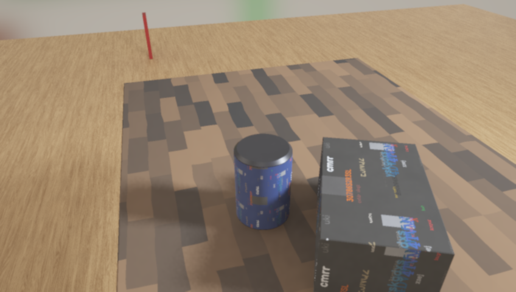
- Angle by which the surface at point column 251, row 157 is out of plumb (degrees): 88
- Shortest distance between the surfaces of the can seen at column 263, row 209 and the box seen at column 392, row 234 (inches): 1.5
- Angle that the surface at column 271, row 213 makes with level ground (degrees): 90
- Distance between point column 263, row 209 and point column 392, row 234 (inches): 6.4
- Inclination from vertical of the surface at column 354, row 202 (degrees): 90
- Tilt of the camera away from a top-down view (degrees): 57
